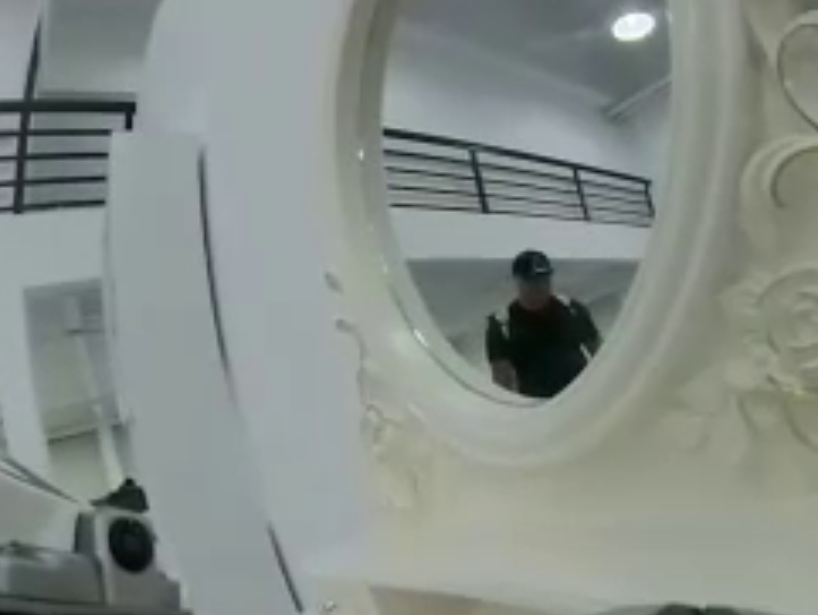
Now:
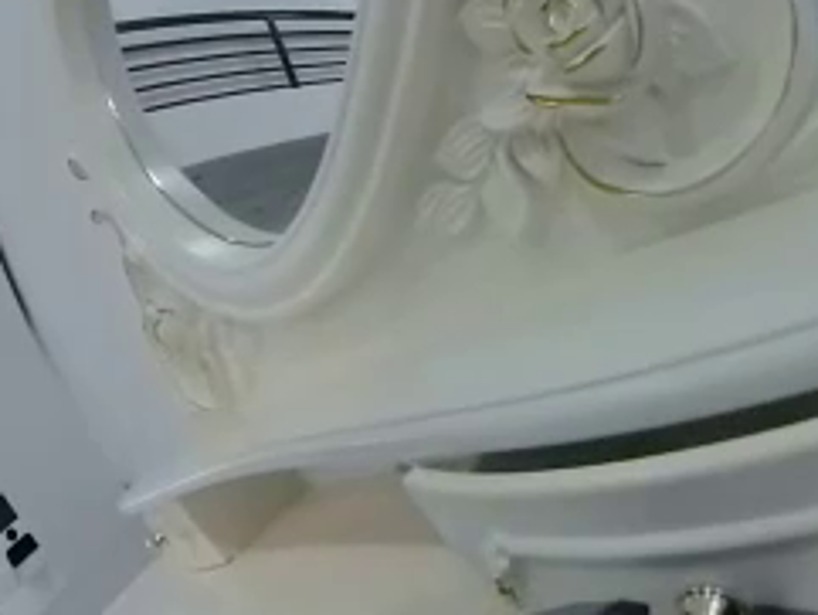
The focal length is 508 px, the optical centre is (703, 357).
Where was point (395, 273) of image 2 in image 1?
[621, 462]
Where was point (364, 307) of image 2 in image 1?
[585, 479]
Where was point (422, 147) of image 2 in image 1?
[670, 381]
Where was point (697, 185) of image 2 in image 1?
out of view
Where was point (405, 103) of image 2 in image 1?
[665, 349]
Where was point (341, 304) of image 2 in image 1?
[566, 471]
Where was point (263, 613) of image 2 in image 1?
out of view
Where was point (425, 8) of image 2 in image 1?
[694, 286]
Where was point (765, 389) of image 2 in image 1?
out of view
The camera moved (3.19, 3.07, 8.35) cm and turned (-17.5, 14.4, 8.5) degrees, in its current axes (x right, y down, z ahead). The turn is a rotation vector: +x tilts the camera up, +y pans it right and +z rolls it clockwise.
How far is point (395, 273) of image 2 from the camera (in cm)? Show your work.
Same point in image 1: (621, 462)
Lens distortion: too large to triangulate
Depth by eye ≈ 27.3 cm
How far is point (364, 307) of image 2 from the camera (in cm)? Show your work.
Same point in image 1: (585, 479)
Lens distortion: too large to triangulate
Depth by eye ≈ 29.2 cm
